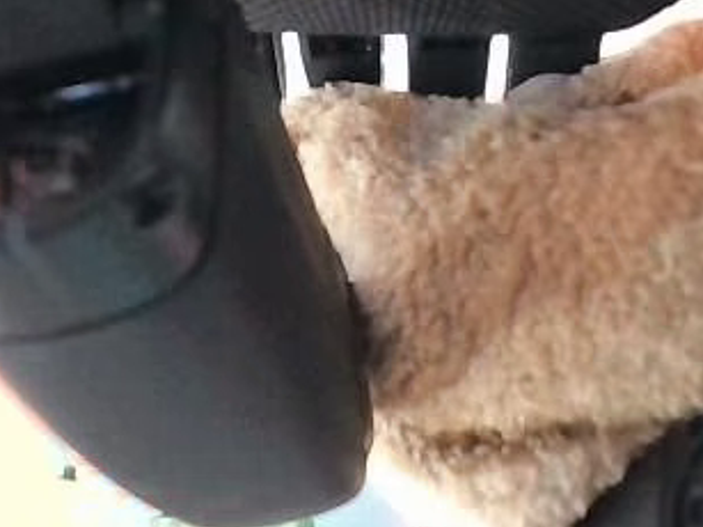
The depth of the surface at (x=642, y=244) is 0.083 metres.
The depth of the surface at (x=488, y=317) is 0.085 metres.
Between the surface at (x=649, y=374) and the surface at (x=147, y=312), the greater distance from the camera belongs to the surface at (x=649, y=374).
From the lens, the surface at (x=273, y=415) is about 0.079 metres away.
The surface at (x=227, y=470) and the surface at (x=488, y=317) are 0.035 metres apart.
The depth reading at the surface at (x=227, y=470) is 0.083 metres.
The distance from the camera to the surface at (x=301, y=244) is 0.074 metres.
